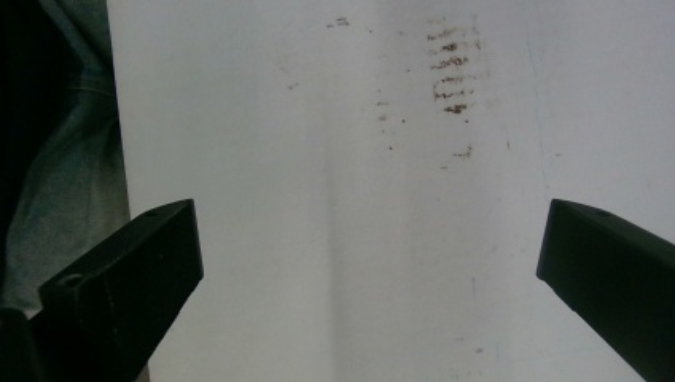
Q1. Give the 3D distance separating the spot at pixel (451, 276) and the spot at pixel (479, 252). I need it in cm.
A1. 2.7 centimeters

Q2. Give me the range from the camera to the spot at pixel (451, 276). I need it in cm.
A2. 25.1 centimeters

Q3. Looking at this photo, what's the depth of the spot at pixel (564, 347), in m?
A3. 0.255 meters

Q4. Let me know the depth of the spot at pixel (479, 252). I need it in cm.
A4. 25.2 centimeters

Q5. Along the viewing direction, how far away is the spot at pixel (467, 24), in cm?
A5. 25.2 centimeters

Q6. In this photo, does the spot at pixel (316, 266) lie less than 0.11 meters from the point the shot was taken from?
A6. No

